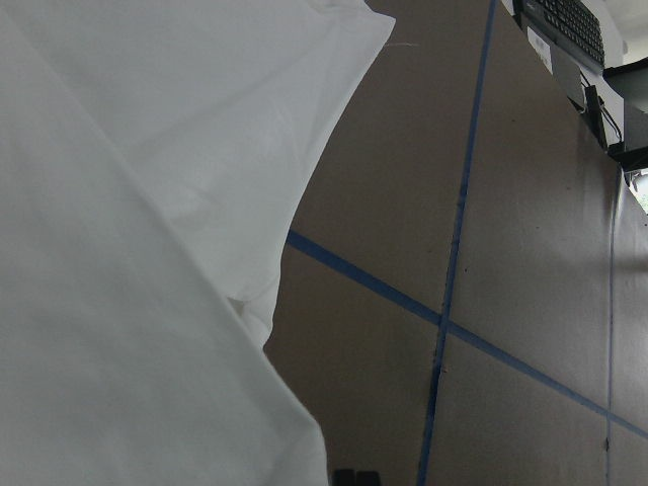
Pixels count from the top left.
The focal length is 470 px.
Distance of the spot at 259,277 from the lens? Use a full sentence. The image puts the spot at 259,277 at a depth of 26.1 cm.
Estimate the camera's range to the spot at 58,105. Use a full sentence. The spot at 58,105 sits 20.9 cm from the camera.
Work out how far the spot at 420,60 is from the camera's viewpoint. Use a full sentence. The z-distance from the camera to the spot at 420,60 is 42.3 cm.
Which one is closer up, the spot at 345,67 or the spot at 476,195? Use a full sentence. Between the spot at 345,67 and the spot at 476,195, the one closer to the camera is the spot at 345,67.
